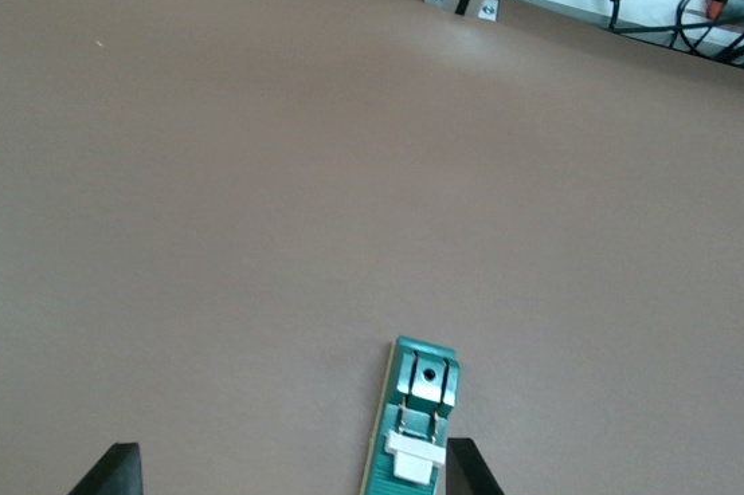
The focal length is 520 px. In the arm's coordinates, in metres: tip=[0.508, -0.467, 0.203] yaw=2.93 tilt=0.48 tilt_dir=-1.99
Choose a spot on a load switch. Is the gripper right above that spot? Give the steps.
Load switch: pixel (412, 428)
Spot straight below the gripper: (285, 457)
Error right in the image: about 0.083 m
Error up in the image: about 0.016 m
Image right, in the arm's axes = (cos(yaw), sin(yaw)) = (cos(2.93), sin(2.93)) = (-0.978, 0.210)
Image up, in the arm's axes = (-sin(yaw), cos(yaw)) = (-0.210, -0.978)
Move = error right * image right + error up * image up = 0.083 * (-0.978, 0.210) + 0.016 * (-0.210, -0.978) = (-0.085, 0.002) m
New position = tip + move = (0.508, -0.467) + (-0.085, 0.002) = (0.423, -0.465) m
Length of the move = sqrt((-0.085)^2 + 0.002^2) = 0.085 m
Lined up (within 0.02 m)? 0.085 >= 0.02, so no
